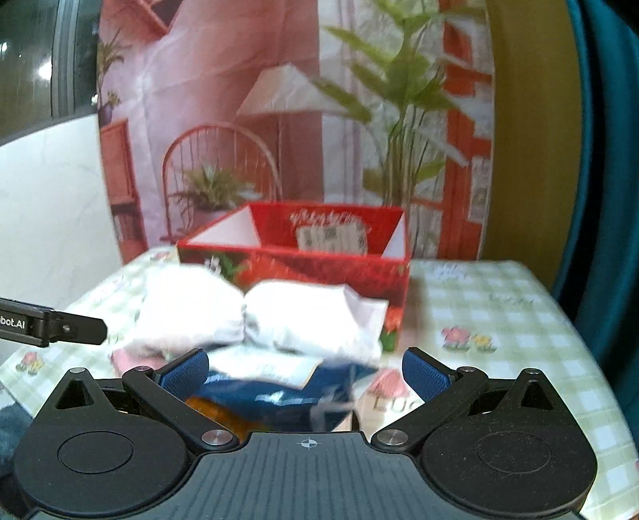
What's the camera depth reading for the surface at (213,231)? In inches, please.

18.3 in

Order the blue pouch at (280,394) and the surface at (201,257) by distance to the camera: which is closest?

the blue pouch at (280,394)

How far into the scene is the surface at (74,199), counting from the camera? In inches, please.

35.9 in

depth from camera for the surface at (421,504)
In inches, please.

1.4 in

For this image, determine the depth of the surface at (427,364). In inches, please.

4.1 in

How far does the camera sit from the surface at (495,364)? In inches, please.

12.4 in

